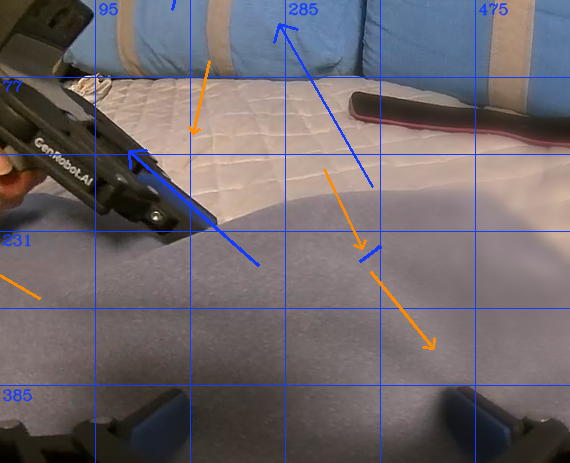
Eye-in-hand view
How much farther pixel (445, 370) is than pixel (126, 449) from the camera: 3.0 in.
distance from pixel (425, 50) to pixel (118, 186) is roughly 15.0 in
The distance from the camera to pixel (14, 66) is 7.0 in.
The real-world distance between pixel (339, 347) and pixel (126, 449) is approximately 3.9 in.
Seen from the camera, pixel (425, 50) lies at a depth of 16.9 in.
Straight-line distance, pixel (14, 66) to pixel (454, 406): 9.9 in.
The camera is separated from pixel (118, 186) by 7.4 in.
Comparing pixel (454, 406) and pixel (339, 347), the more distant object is pixel (339, 347).
